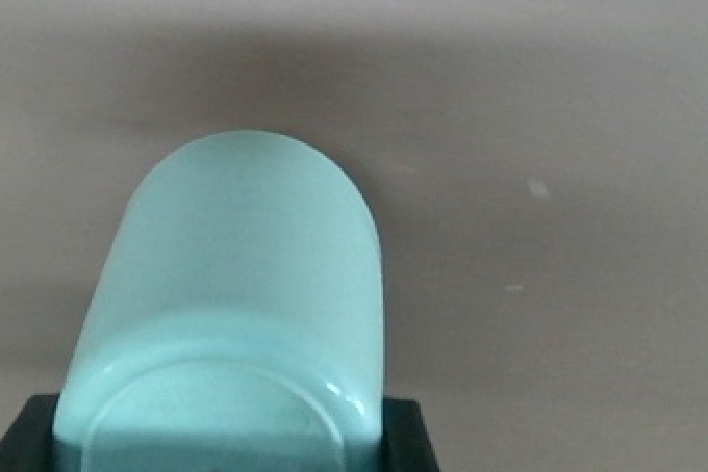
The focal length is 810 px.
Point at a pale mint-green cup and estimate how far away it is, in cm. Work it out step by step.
Location: (223, 394)
Edges: (71, 366), (382, 366)
Span in pixels = 382 - 71 = 311 px
Physical span: about 5.3 cm
Depth = focal length * physical span / span in pixels = 810 * 5.3 / 311 = 13.8 cm
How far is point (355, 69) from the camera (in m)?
0.230
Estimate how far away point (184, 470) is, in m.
0.131
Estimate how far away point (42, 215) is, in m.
0.242
